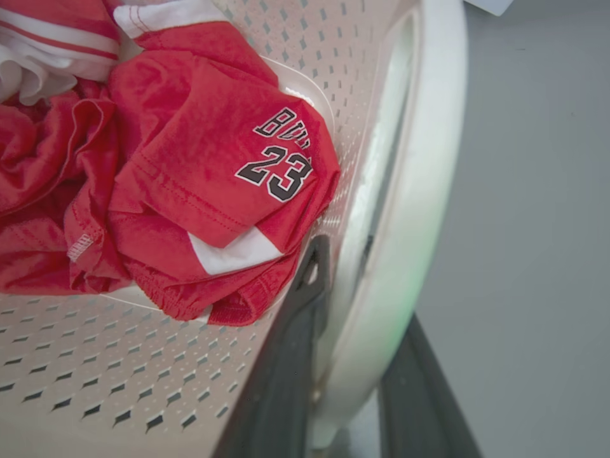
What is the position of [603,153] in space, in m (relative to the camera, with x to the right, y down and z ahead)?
(0.430, -0.109, 0.405)

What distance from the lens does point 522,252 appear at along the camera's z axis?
0.405 metres

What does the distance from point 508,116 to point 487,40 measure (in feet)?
0.373

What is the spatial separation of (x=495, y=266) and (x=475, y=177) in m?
0.124

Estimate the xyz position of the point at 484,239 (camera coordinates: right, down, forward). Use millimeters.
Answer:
(243, 14, 408)

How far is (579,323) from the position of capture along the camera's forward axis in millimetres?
396

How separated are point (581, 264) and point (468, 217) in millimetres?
177

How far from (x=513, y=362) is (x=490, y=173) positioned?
0.849 ft

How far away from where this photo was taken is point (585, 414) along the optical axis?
0.388 metres

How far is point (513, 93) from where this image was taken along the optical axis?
41.4 cm

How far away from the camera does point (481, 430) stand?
15.51 inches

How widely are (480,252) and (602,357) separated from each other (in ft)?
0.758

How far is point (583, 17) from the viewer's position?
0.414 meters

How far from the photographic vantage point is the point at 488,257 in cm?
40.6

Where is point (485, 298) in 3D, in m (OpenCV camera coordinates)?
(0.242, 0.093, 0.404)

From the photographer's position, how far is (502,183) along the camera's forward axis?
0.410m

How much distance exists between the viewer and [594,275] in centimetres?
39.8

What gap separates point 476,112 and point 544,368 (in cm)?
36.5
